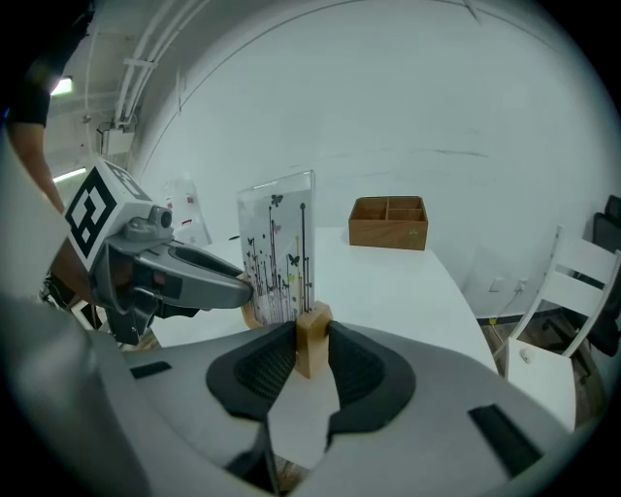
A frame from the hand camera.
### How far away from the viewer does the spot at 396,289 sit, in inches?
about 8.8 inches

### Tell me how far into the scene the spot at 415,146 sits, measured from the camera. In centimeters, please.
about 49.1 centimeters

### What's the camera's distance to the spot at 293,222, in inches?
about 3.7 inches

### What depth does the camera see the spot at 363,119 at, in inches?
about 20.8 inches

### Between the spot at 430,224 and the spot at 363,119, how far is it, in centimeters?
about 59.3 centimeters

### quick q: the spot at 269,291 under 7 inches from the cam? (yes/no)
yes

